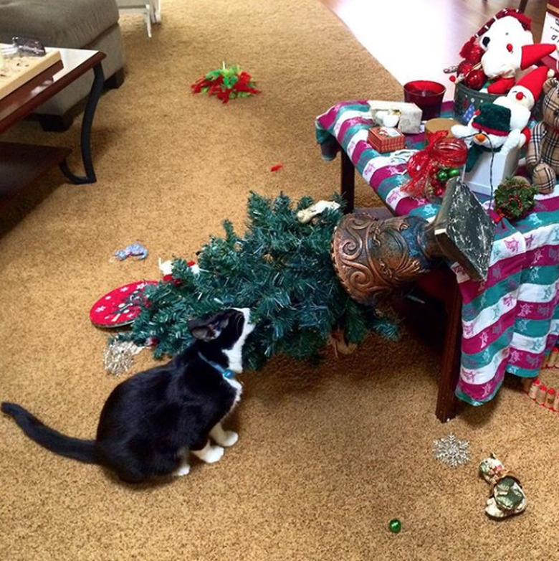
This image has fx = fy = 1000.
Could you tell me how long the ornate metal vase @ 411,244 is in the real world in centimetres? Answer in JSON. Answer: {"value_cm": 34}
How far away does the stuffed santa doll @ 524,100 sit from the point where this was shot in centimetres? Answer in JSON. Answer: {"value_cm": 223}
